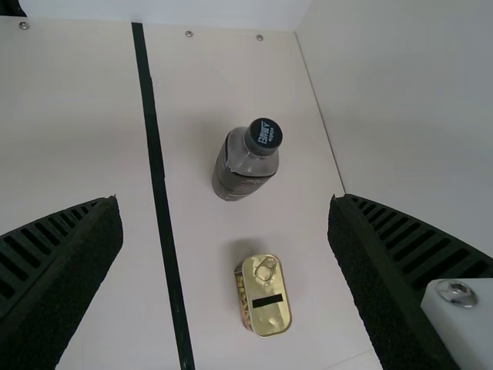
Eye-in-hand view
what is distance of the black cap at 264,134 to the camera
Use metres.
The camera is 0.330 m from the black cap at 264,134.
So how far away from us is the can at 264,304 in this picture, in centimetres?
About 38.7 cm.
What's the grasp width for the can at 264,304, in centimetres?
I'd put it at 6.1 cm.
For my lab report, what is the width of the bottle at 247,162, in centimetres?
Approximately 7.4 cm.
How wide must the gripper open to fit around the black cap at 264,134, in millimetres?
It measures about 38 mm.
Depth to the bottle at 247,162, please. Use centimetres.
Somewhere near 35.1 cm.
